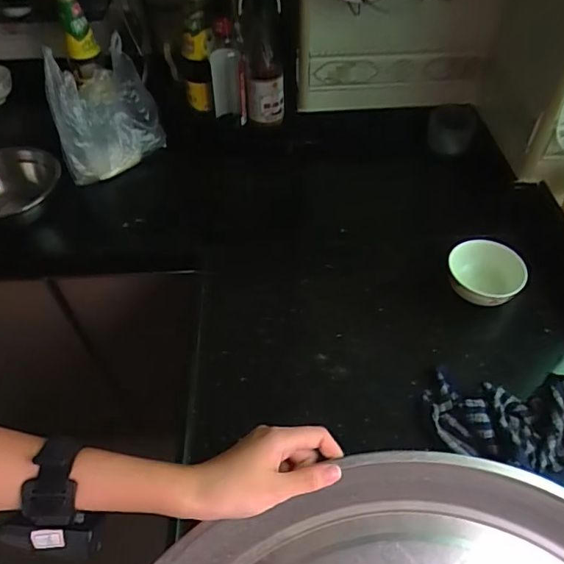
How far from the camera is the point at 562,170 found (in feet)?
2.585

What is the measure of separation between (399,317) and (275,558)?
38.8 centimetres

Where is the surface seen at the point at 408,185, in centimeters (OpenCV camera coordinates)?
(27.4, -20.9, 107.0)

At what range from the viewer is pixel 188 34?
35.17 inches

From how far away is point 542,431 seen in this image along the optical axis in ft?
1.870

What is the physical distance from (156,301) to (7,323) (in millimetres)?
318

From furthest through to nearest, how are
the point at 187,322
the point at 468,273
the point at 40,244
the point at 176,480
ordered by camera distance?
the point at 187,322 → the point at 40,244 → the point at 468,273 → the point at 176,480

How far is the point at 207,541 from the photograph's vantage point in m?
0.400

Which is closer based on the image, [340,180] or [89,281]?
[89,281]

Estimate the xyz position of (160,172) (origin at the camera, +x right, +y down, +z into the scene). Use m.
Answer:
(-0.245, -0.222, 1.004)

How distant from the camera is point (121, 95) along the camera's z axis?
36.75 inches

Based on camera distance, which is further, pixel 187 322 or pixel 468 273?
pixel 187 322

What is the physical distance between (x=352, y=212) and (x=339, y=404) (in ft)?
2.035

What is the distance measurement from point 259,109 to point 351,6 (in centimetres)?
24.2

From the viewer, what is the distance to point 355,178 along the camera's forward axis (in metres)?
1.060

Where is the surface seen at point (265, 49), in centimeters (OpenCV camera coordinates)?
(-3.1, -42.6, 90.9)

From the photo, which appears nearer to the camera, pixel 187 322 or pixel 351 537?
pixel 351 537

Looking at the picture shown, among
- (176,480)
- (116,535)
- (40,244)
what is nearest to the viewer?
(176,480)

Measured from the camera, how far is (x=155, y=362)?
1071 millimetres

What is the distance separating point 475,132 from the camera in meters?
0.940

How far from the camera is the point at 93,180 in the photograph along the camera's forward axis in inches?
36.47

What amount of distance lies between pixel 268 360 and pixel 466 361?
0.267 m

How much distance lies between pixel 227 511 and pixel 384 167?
0.811m
